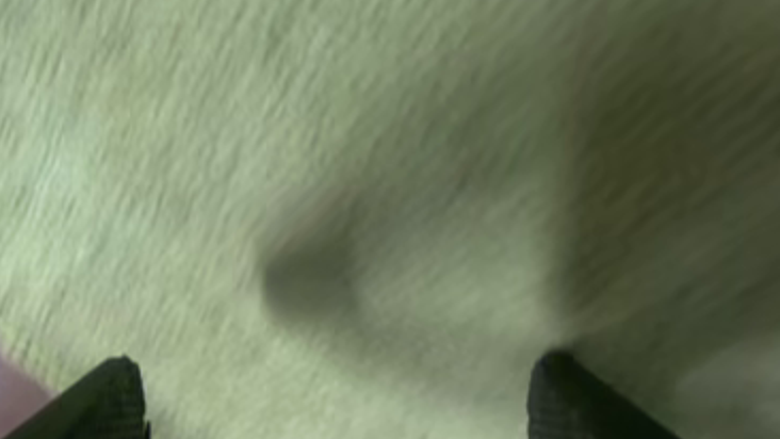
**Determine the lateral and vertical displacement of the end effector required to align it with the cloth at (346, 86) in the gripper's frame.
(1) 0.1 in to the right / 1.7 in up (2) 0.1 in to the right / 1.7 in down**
1

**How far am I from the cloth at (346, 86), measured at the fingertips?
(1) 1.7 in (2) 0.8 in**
1

